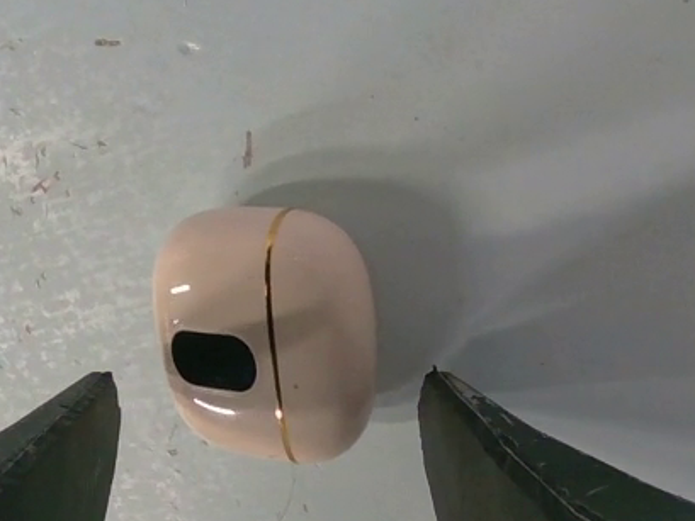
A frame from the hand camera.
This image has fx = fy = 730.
A gripper closing on the apparently cream charging case located at <262, 280> needs an opening of about 42 mm.
